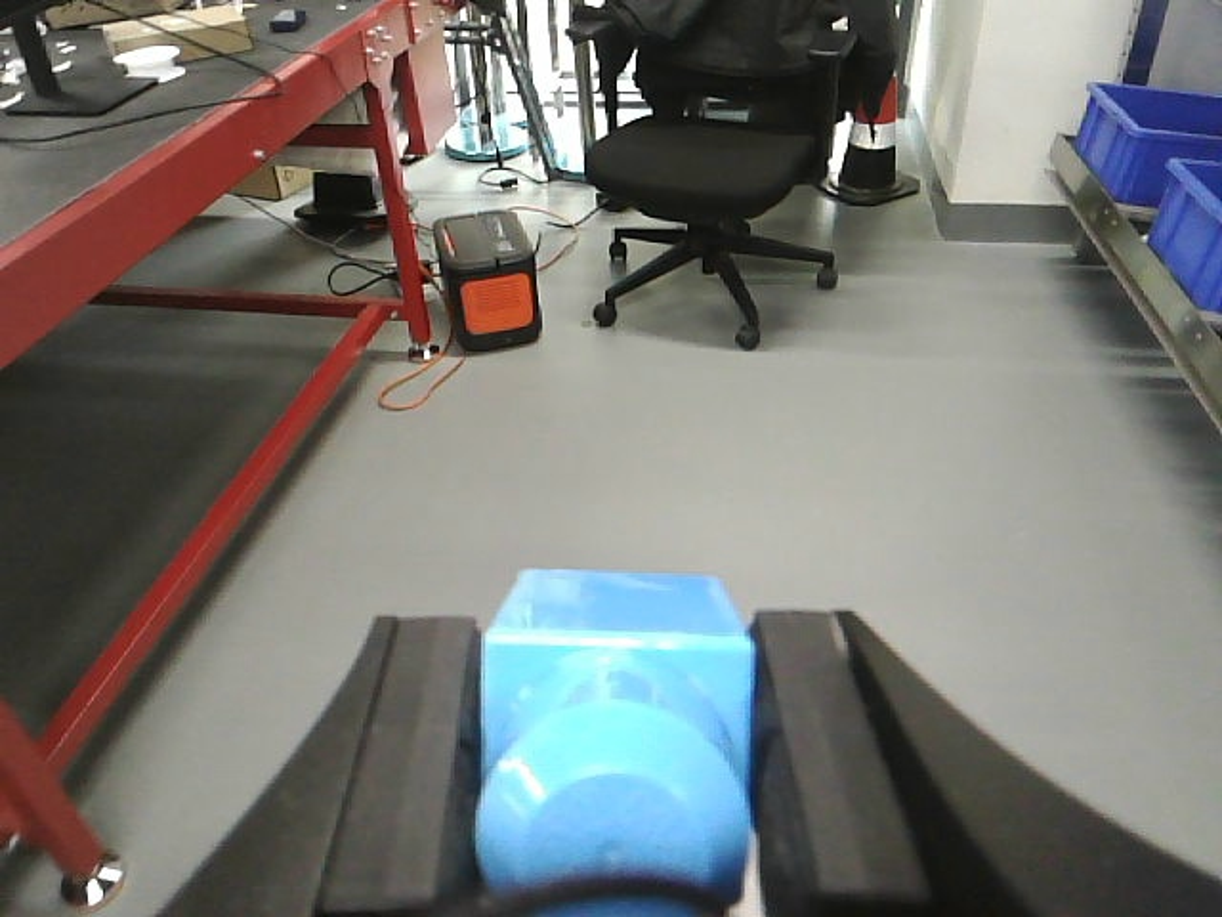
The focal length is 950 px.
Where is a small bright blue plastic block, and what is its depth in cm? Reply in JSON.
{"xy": [611, 765], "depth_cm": 8.8}
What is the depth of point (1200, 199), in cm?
167.0
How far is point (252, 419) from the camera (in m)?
2.15
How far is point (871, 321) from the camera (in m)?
2.37
